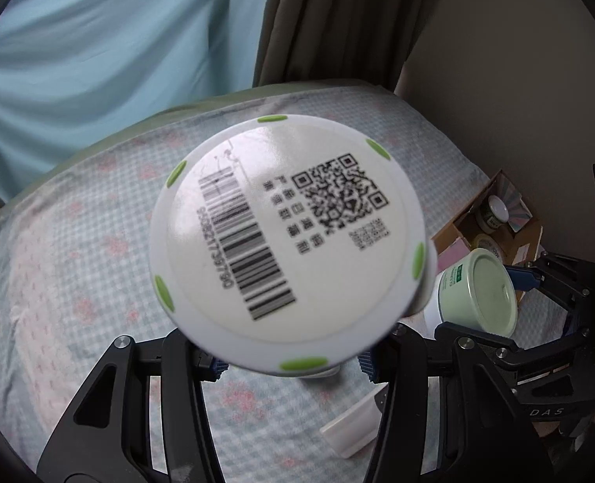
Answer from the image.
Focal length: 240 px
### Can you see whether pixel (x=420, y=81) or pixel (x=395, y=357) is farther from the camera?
Pixel (x=420, y=81)

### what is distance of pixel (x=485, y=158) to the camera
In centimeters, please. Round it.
63 centimetres

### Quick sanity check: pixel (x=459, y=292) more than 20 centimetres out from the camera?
No

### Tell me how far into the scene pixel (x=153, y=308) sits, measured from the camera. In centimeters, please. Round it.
27 centimetres

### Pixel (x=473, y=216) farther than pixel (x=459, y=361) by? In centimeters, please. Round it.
37 centimetres

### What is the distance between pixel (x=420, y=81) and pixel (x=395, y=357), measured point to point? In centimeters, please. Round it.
101 centimetres

